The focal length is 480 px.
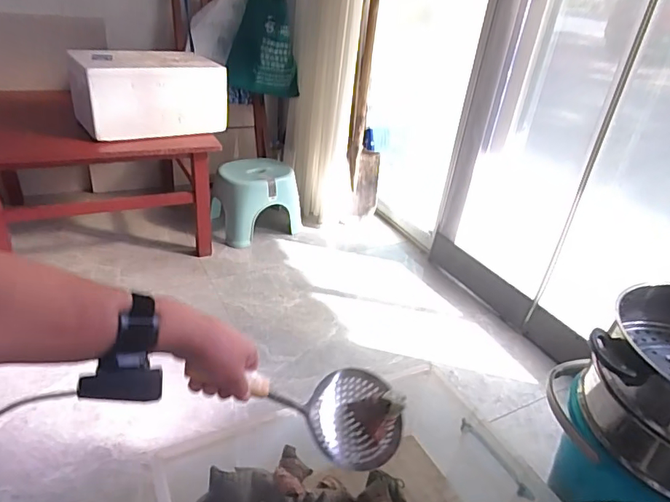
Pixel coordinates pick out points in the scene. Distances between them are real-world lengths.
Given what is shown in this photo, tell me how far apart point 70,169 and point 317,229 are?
1006 millimetres

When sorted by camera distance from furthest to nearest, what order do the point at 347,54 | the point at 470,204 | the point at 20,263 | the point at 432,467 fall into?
the point at 347,54 > the point at 470,204 > the point at 432,467 > the point at 20,263

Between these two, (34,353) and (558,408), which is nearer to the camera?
(34,353)

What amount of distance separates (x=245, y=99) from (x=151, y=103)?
0.699 m

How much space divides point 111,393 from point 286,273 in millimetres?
1201

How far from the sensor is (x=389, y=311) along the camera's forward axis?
154.2 centimetres

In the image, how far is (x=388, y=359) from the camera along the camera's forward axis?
1.318 meters

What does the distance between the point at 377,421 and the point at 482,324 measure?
0.921 metres

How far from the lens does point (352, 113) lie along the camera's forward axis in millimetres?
1943

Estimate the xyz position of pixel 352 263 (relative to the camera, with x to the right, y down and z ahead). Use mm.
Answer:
(66, 45, 1793)

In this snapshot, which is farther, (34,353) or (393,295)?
(393,295)

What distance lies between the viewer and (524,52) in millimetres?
1407

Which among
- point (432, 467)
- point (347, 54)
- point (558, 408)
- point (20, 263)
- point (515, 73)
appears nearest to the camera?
point (20, 263)

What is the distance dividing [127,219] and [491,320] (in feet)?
4.431

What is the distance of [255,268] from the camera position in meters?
1.631

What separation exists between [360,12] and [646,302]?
141.4 centimetres

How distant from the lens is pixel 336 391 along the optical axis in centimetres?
76.4

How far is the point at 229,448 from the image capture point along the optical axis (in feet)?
2.691

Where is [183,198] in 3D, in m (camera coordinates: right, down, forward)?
(-0.476, -0.166, 1.518)

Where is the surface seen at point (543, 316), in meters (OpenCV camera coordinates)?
(0.625, 0.197, 1.443)

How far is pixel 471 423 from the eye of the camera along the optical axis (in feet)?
3.039

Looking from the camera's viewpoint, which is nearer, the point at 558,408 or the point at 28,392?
the point at 558,408

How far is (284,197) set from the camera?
69.58 inches
